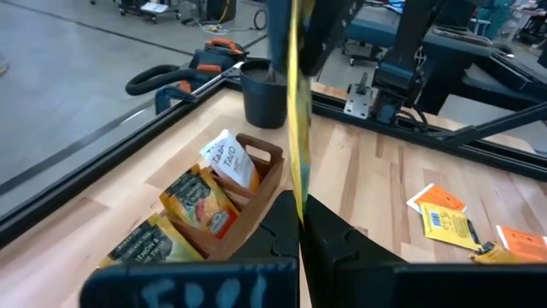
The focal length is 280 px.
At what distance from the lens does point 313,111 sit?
61.0 cm

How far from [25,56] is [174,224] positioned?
3.331 metres

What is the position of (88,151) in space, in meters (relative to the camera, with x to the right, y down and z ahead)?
(-1.140, -0.029, 1.667)

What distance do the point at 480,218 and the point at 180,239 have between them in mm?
436

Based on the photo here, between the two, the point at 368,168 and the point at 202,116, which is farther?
the point at 202,116

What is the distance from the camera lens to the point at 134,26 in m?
3.647

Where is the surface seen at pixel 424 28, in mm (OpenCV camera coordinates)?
(234, -202, 432)

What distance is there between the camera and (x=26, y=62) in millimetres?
2474

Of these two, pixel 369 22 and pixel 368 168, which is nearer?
pixel 368 168

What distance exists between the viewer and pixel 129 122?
1970mm

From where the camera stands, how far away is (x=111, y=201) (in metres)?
0.345

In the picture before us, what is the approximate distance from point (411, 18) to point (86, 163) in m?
0.517

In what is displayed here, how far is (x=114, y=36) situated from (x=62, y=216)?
3750mm

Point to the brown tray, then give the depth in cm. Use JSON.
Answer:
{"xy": [259, 194], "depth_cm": 33.3}

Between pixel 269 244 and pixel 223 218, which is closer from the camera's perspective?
pixel 269 244

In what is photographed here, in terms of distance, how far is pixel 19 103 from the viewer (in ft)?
6.455

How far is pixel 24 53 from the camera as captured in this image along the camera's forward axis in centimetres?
258.9

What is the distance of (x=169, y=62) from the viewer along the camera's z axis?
2906mm
